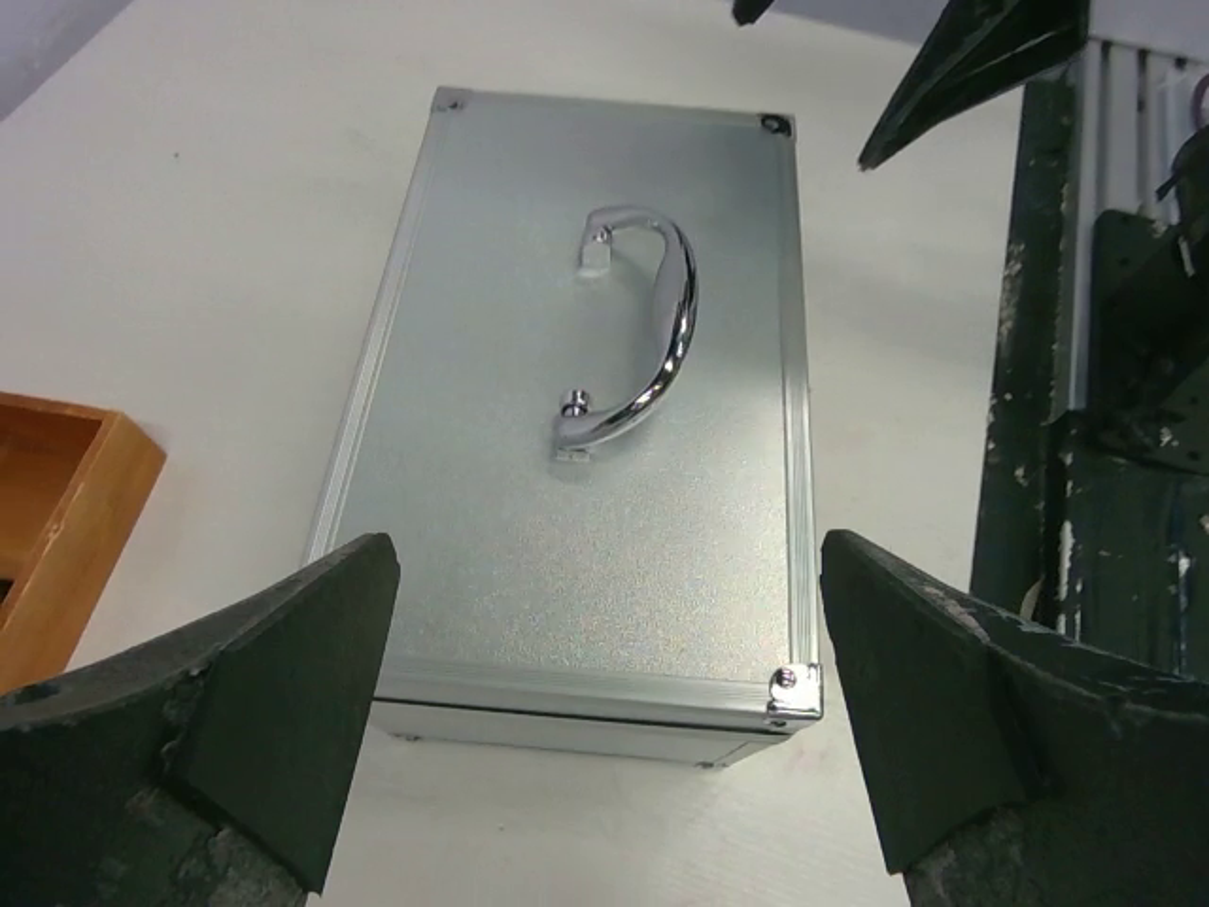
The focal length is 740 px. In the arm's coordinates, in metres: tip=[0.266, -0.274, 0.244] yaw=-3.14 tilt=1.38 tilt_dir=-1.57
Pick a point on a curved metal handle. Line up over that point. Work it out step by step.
Curved metal handle: at (684, 307)
Going straight down, the gripper lands at: (607, 641)
Offset right in the picture ≈ 0.025 m
Offset up in the picture ≈ 0.098 m
Picture right, in the arm's axes = (cos(yaw), sin(yaw)) = (cos(-3.14), sin(-3.14)) = (-1.000, -0.002)
Picture up, in the arm's axes = (-sin(yaw), cos(yaw)) = (0.002, -1.000)
Move = offset right * picture right + offset up * picture up = 0.025 * (-1.000, -0.002) + 0.098 * (0.002, -1.000) = (-0.025, -0.098) m
New position = tip + move = (0.266, -0.274) + (-0.025, -0.098) = (0.241, -0.372) m
Length of the move = sqrt((-0.025)^2 + (-0.098)^2) = 0.101 m
Lined up to begin with (within 0.02 m)? 0.101 >= 0.02, so no
